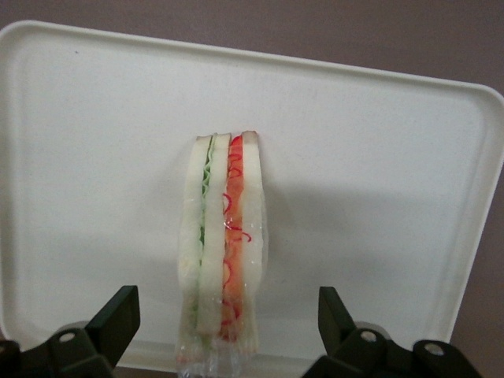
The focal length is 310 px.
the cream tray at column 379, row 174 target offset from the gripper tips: Right: 110 mm / up: 54 mm / forward: 84 mm.
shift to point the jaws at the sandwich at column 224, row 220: Left: 5 mm / up: 32 mm.
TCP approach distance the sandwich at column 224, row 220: 26 mm.
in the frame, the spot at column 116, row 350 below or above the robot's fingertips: Below.
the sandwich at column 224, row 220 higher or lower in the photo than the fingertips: Higher.
